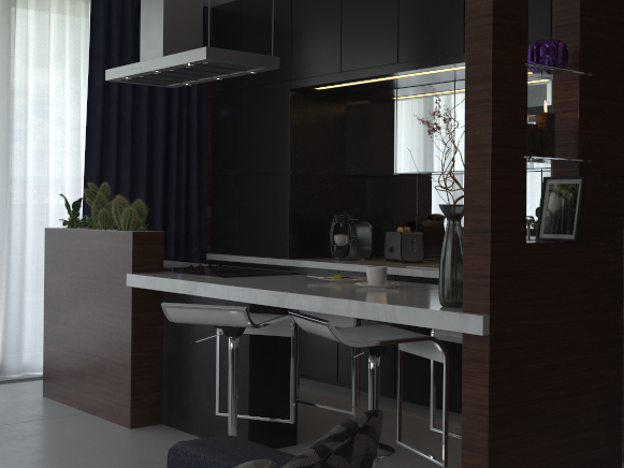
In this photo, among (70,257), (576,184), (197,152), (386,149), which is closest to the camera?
(576,184)

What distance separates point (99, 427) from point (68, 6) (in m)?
2.99

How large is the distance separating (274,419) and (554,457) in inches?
51.7

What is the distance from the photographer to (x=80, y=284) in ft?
16.7

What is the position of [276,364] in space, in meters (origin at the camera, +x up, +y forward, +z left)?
(-0.59, 4.29, 0.16)

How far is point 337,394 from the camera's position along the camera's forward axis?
18.3 feet

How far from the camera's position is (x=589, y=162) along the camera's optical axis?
3.22 meters

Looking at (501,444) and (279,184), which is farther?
(279,184)

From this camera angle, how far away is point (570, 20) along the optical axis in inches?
126

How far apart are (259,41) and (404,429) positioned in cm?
295

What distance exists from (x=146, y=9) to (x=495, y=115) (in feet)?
9.35

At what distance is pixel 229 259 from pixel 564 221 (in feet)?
12.3

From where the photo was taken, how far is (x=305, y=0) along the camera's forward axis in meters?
6.01

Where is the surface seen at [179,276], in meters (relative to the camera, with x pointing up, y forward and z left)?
(-0.20, 4.48, 0.62)

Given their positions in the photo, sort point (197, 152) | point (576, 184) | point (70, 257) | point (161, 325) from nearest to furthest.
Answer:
point (576, 184) < point (161, 325) < point (70, 257) < point (197, 152)

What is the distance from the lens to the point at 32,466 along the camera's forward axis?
3.98 m

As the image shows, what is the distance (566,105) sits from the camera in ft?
10.5

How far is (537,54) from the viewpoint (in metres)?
3.08

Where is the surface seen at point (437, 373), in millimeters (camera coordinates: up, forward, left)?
(-752, 5151, -681)

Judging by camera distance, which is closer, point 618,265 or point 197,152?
point 618,265

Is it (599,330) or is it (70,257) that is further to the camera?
(70,257)

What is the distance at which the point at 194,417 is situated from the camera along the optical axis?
14.9 ft

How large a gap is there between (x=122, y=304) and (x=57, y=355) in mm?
830
